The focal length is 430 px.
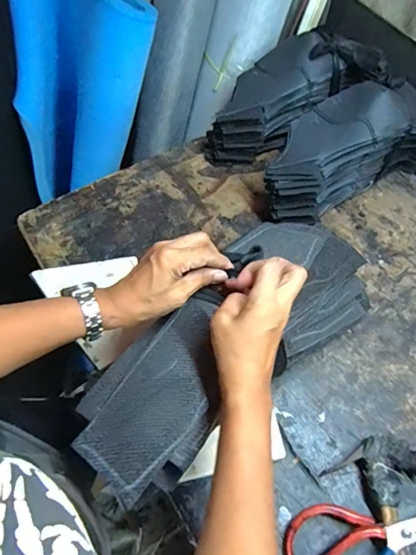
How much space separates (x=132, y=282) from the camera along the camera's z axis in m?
0.413

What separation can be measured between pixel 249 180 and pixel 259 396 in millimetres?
456

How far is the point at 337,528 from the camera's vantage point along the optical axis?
47.1 centimetres

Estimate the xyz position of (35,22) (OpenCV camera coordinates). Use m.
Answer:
(-0.283, -0.418, 0.701)

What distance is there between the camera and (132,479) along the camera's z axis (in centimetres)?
36.6

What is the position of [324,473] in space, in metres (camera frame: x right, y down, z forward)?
(0.136, 0.228, 0.498)

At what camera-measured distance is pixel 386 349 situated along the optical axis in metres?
0.581

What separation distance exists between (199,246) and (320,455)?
0.294 m

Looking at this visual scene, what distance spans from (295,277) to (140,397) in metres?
0.185

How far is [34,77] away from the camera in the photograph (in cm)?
73.3

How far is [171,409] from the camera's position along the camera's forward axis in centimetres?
39.9

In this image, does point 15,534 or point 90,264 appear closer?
point 15,534

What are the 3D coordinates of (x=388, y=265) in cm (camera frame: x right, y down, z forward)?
(27.7, -1.8, 65.3)

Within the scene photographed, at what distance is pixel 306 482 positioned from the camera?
1.616ft

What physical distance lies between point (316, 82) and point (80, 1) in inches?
15.75

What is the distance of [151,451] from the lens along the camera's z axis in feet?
1.238

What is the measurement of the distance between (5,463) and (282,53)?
0.681m

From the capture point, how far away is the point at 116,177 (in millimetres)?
717

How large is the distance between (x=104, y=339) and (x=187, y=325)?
160mm

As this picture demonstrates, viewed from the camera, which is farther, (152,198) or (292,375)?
(152,198)

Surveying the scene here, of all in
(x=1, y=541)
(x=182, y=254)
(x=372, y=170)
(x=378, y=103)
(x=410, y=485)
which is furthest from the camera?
(x=372, y=170)

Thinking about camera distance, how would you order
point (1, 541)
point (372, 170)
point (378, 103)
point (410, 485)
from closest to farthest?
point (1, 541) < point (410, 485) < point (378, 103) < point (372, 170)

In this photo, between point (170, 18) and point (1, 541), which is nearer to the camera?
point (1, 541)
